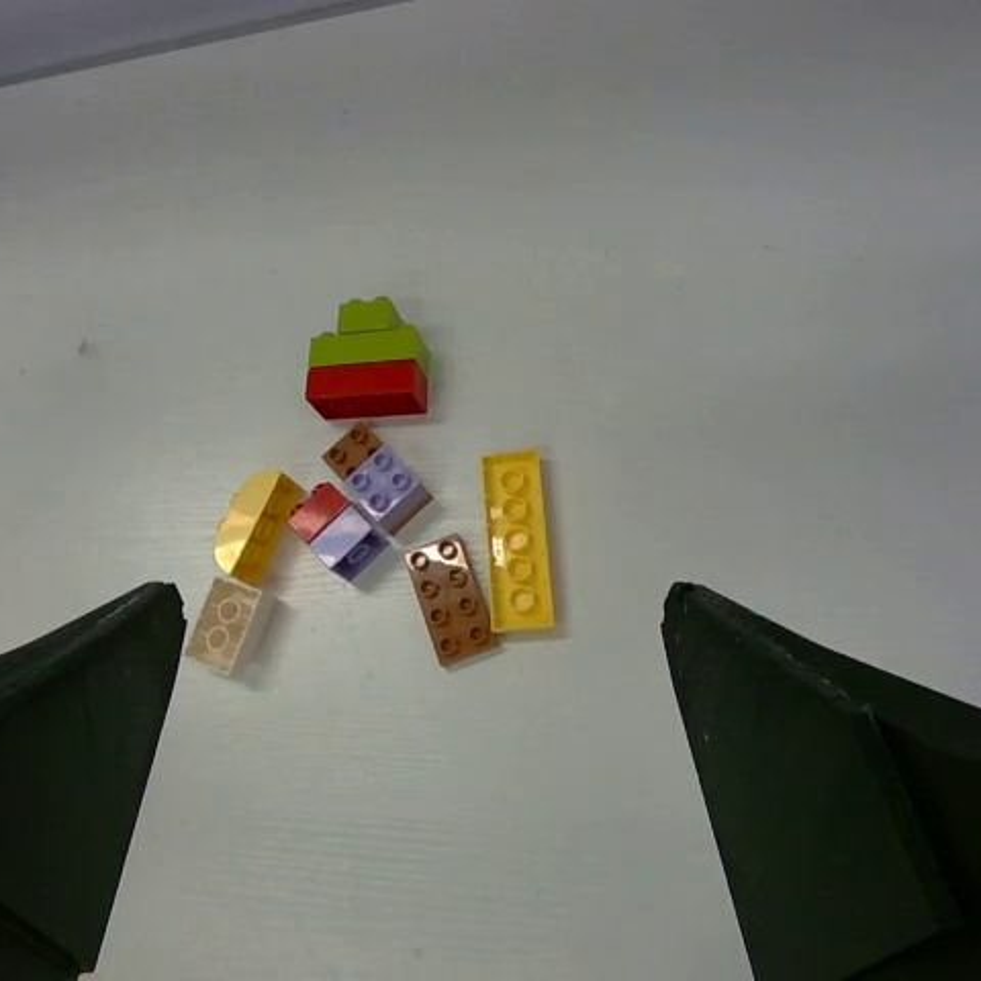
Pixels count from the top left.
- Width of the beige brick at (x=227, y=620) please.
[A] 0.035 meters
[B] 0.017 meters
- [A]
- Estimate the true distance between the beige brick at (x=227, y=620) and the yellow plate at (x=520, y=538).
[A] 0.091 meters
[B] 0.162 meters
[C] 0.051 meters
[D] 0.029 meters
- [B]
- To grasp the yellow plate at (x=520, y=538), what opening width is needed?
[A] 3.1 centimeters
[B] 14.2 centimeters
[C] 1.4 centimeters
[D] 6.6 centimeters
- [A]
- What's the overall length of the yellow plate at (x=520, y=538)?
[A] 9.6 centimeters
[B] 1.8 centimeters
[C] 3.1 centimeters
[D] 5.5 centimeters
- [A]
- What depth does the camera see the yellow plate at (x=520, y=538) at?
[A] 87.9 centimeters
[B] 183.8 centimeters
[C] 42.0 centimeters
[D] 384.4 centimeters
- [C]
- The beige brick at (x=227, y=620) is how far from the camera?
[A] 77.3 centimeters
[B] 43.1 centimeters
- [B]
